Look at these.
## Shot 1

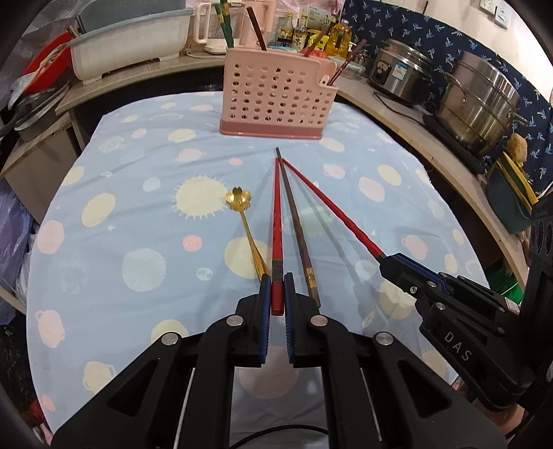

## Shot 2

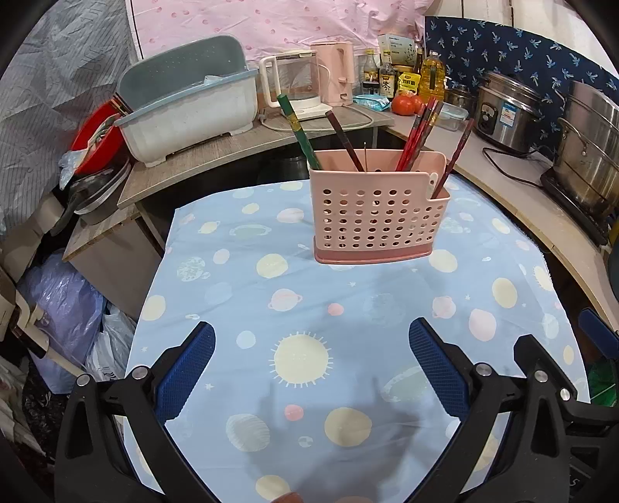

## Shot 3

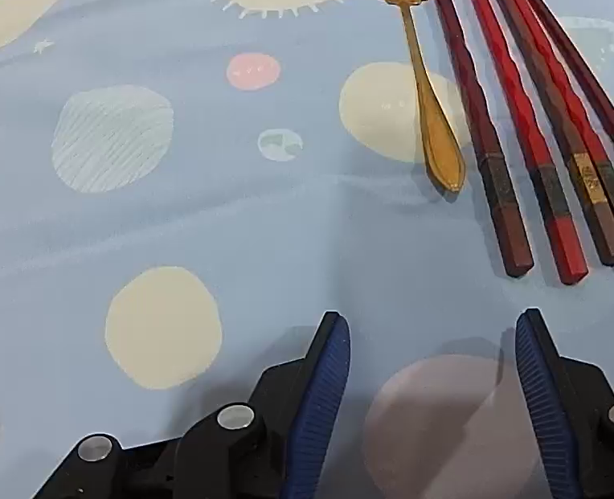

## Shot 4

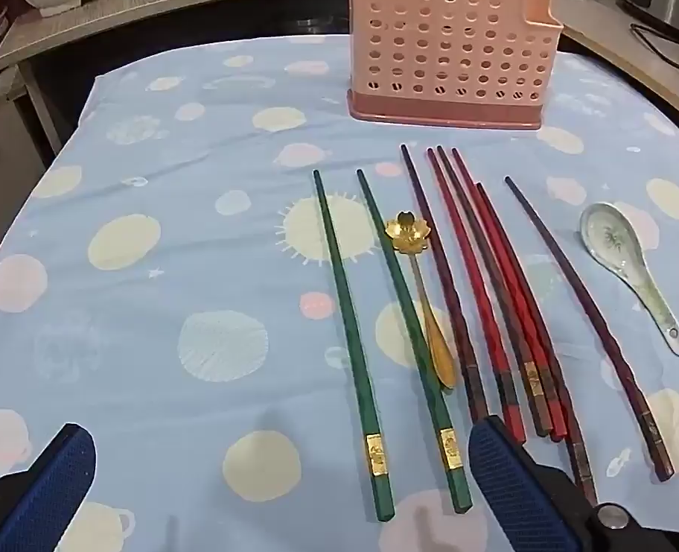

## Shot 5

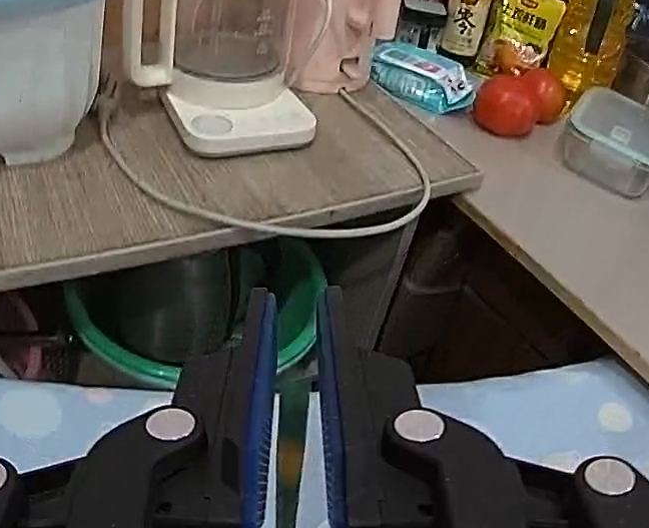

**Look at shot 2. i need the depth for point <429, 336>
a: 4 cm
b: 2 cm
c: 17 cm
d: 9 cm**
d

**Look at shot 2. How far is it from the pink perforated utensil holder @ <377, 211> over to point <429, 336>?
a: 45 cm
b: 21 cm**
b

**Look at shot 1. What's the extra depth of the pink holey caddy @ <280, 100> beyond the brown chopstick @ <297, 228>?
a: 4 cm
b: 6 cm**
b

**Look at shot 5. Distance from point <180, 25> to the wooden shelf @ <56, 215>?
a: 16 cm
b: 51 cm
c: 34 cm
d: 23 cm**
d

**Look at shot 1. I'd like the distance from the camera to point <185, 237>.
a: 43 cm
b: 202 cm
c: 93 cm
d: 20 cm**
d

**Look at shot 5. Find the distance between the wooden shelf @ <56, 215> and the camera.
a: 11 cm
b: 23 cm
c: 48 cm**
c

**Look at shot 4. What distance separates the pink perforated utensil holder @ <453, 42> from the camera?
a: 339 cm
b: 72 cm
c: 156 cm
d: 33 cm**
d

